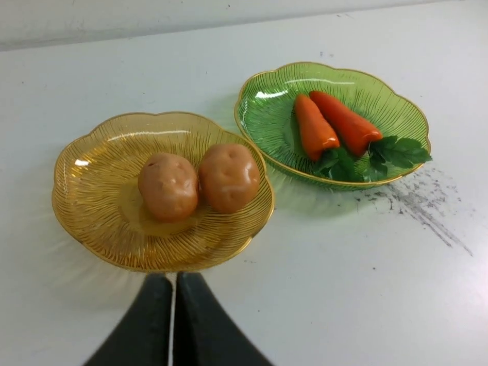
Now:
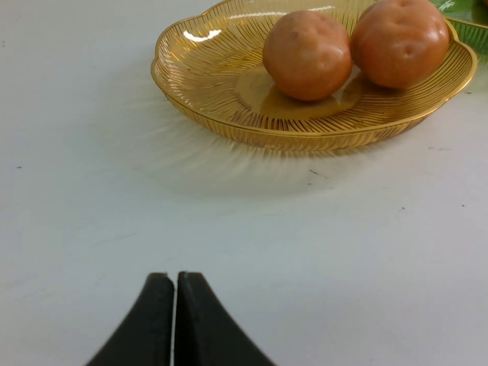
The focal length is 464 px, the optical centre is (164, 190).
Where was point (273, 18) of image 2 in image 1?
[144, 136]
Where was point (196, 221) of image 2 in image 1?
[90, 335]
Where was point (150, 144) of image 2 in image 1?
[53, 260]
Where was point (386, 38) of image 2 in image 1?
[218, 186]
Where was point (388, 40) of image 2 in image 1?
[219, 187]
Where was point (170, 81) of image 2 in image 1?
[66, 205]
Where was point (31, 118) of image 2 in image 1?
out of view
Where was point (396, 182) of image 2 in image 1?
[223, 290]
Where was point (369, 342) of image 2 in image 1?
out of view
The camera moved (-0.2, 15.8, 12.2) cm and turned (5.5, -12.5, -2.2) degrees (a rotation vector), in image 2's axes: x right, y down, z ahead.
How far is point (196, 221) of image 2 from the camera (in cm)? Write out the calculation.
Match in image 1: (90, 335)
Lens distortion: small
Corrected for the turn = (90, 335) rotated by (-5.5, 12.5, 2.2) degrees = (185, 382)
Disparity in y = 382 − 221 = 161 px
Pixels from centre = 382 − 190 = 192 px
Depth = (focal length × move down − pixels from centre × move ahead) / disparity = (464 × 15.8 − 192 × 12.2) / 161 = (7331.2 − 2342.4) / 161 = 4988.8 / 161 = 31.0 cm
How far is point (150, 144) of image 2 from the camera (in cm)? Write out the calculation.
Match in image 1: (53, 260)
Lens distortion: small
Corrected for the turn = (53, 260) rotated by (-5.5, 12.5, 2.2) degrees = (152, 301)
Disparity in y = 301 − 144 = 157 px
Pixels from centre = 301 − 190 = 111 px
Depth = (focal length × move down − pixels from centre × move ahead) / disparity = (464 × 15.8 − 111 × 12.2) / 157 = (7331.2 − 1354.2) / 157 = 5977 / 157 = 38.1 cm
